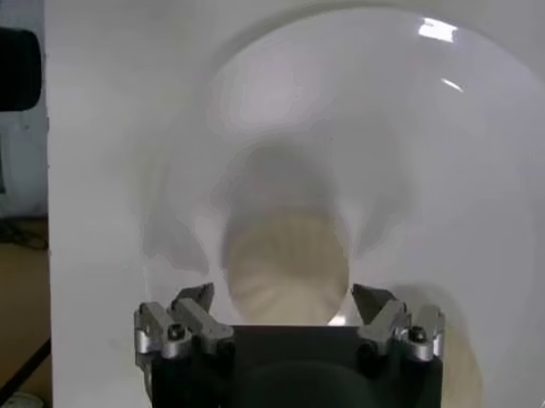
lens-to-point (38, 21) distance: 75.7 cm
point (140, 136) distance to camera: 25.9 cm
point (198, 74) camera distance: 26.5 cm
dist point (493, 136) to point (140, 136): 26.0 cm
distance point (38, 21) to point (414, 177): 85.7 cm
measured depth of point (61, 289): 24.9 cm
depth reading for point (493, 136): 27.2 cm
